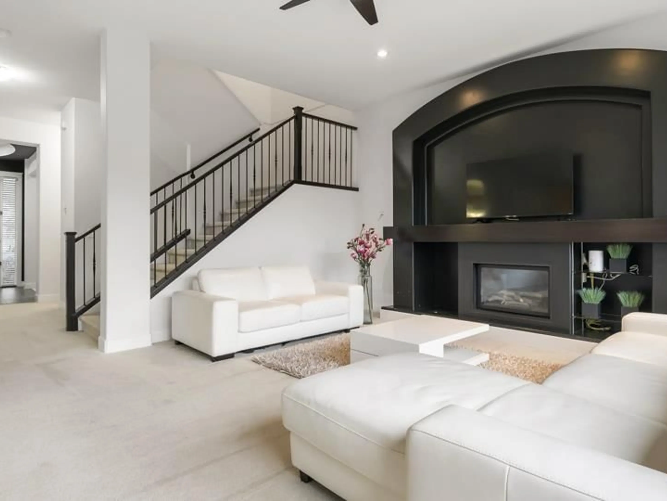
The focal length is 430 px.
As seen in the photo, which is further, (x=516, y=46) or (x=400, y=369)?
(x=516, y=46)

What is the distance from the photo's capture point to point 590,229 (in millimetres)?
3820

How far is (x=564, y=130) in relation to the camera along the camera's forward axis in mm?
4275

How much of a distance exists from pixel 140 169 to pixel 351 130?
3.33m

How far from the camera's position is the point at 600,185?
4.07 metres

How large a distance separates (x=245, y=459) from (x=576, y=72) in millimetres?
4117

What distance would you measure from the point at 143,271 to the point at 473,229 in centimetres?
328

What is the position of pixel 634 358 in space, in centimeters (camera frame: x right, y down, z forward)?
(144, 52, 211)

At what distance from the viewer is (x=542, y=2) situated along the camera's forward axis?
3.41 meters

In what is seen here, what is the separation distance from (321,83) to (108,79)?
2.36m

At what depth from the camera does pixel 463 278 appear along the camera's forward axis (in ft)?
15.8

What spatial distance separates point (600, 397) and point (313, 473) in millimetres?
1112

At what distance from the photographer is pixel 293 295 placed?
464 cm

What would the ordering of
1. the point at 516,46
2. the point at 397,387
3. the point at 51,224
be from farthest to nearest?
the point at 51,224 > the point at 516,46 > the point at 397,387

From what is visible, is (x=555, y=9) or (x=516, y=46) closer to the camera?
(x=555, y=9)

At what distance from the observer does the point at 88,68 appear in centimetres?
466

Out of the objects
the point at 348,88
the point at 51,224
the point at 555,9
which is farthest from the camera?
the point at 51,224

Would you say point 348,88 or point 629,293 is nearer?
point 629,293

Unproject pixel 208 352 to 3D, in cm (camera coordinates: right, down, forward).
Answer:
(-102, 83, 352)

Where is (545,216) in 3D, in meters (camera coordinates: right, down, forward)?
(2.05, -0.33, 4.25)

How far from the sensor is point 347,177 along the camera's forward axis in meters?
6.52

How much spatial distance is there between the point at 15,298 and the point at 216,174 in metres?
4.01

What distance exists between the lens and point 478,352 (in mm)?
3620
